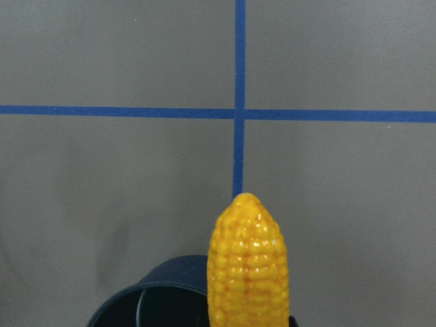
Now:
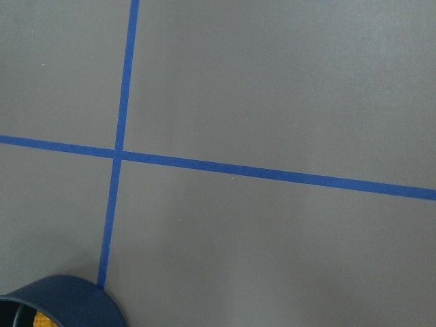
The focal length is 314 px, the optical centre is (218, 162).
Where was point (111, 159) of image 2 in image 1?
[233, 120]
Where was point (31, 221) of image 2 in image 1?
[143, 199]
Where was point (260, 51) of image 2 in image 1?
out of view
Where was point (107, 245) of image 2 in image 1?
hidden
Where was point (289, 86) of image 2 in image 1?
out of view
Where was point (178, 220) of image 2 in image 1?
[322, 180]
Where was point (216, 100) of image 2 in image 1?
[357, 35]
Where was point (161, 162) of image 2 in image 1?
[294, 116]
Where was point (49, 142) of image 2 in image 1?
[154, 109]
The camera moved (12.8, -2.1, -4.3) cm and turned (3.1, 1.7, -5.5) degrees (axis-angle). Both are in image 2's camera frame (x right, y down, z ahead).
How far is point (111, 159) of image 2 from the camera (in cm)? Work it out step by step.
Same point in image 1: (233, 120)
Lens distortion: small
With the camera's turn undone = (233, 120) rotated by (-3.1, -1.7, 5.5) degrees = (227, 138)
Shift in x = 227 - 111 = 116 px
Pixels from centre = 227 - 218 = 9 px
Depth = (focal length * move right - pixels from centre * move ahead) / shift = (314 * 12.8 - 9 * (-4.3)) / 116 = (4019.2 - (-38.7)) / 116 = 4057.9 / 116 = 35.0 cm
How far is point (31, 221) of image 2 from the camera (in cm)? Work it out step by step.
Same point in image 1: (143, 199)
Lens distortion: small
With the camera's turn undone = (143, 199) rotated by (-3.1, -1.7, 5.5) degrees = (128, 209)
Shift in x = 128 - 31 = 97 px
Pixels from centre = 128 - 218 = -90 px
Depth = (focal length * move right - pixels from centre * move ahead) / shift = (314 * 12.8 - (-90) * (-4.3)) / 97 = (4019.2 - 387) / 97 = 3632.2 / 97 = 37.4 cm
